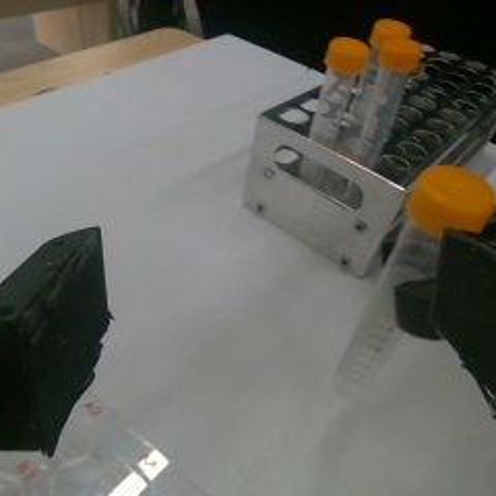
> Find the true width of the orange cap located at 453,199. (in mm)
Close to 21 mm.
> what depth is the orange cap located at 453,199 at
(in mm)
About 120 mm from the camera.
